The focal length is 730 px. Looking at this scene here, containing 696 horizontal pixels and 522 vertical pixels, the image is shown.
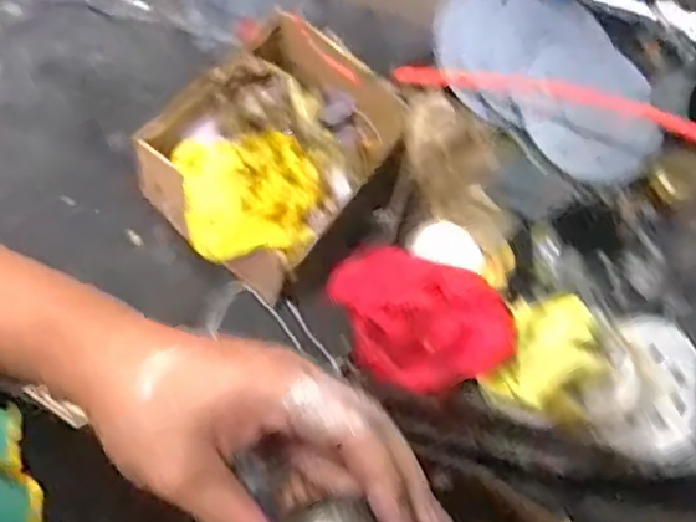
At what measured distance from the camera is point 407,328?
2.015 feet

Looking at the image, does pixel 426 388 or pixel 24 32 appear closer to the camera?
pixel 426 388

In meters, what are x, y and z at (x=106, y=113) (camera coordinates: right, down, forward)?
(-0.506, -0.308, 1.538)

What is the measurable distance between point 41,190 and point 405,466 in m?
1.399

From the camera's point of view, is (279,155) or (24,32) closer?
(279,155)

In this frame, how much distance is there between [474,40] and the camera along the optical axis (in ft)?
2.500

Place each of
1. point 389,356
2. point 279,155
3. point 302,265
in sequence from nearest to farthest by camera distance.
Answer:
1. point 389,356
2. point 302,265
3. point 279,155

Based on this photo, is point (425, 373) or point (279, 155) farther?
point (279, 155)

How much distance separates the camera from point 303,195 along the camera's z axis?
132.1cm

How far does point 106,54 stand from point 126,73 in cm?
6.4

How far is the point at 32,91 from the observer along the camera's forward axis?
61.47 inches

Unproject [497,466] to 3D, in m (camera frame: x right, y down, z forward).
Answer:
(0.256, 0.351, 1.255)

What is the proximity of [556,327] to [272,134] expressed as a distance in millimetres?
868

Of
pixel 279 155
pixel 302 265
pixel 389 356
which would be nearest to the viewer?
pixel 389 356

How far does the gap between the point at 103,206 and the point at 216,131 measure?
276 mm

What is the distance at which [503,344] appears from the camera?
24.65 inches

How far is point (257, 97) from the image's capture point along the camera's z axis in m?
1.392

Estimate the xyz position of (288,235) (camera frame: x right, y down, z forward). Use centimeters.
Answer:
(-9.9, -4.3, 123.5)

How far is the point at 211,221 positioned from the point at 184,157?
0.125 meters

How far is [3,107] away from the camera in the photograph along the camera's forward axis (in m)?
1.565

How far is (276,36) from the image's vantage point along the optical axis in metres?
1.409

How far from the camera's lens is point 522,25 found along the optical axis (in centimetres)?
76.0

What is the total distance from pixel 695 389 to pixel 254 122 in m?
0.979
